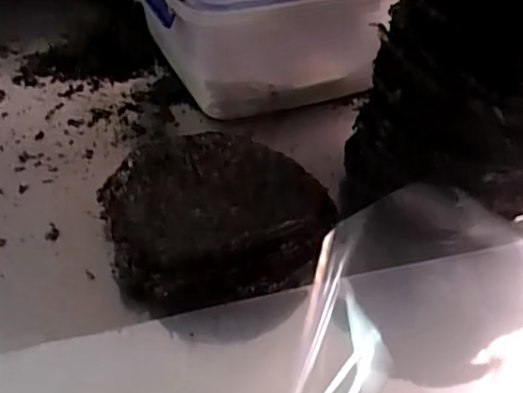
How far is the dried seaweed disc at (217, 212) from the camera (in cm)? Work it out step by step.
Endpoints: (102, 213), (337, 213)
Real size ≈ 22.6 cm
Size in pixels = 337 - 102 = 235 px
Focal length ≈ 600 px
Distance from the camera = focal length · real size / size in pixels = 600 · 22.6 / 235 = 57.7 cm
